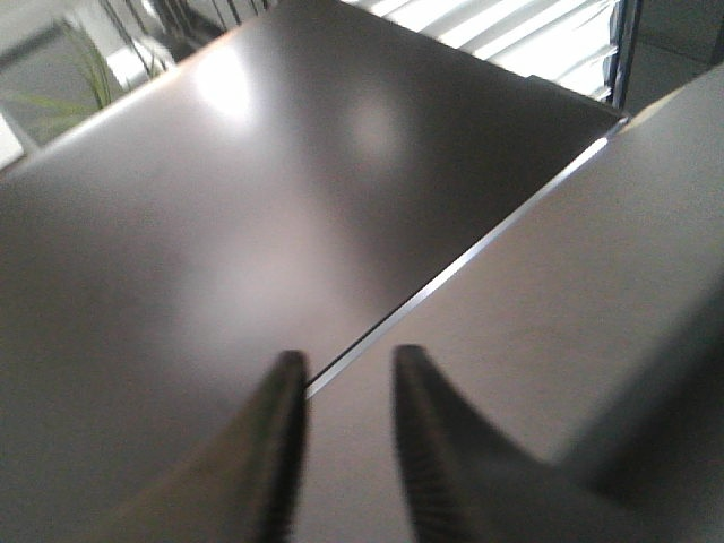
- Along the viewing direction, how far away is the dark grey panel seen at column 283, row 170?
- 24.6 inches from the camera.
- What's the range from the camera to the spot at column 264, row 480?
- Roughly 3.7 inches.
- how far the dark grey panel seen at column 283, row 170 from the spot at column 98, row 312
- 9.5 inches or so.
